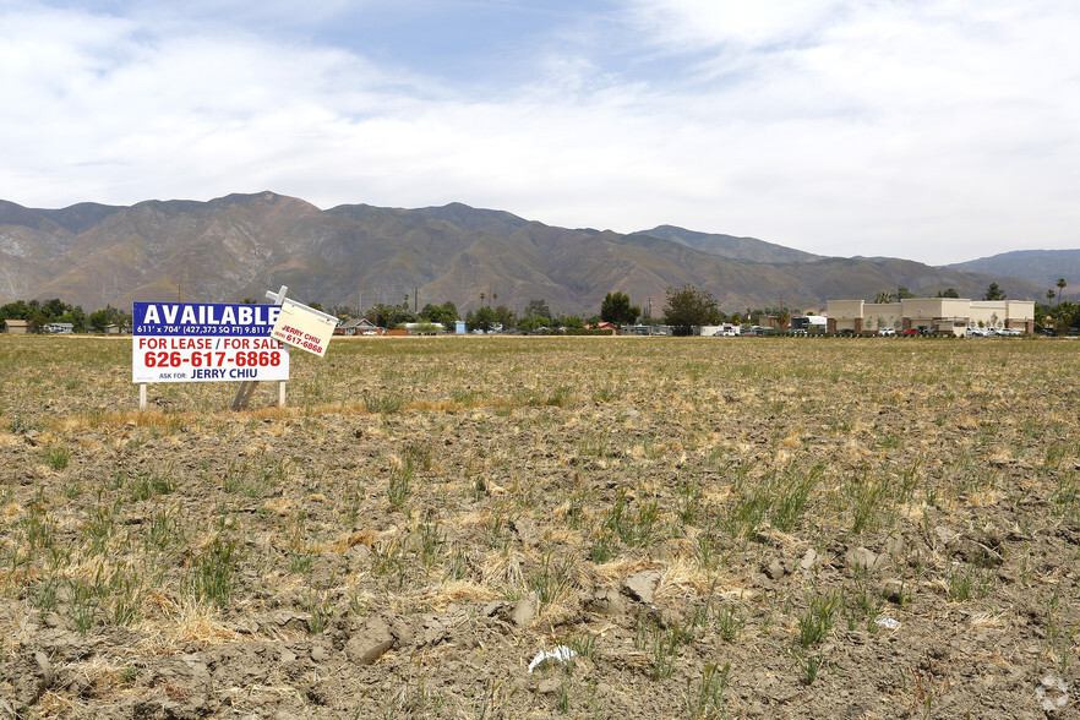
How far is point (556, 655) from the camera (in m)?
4.555
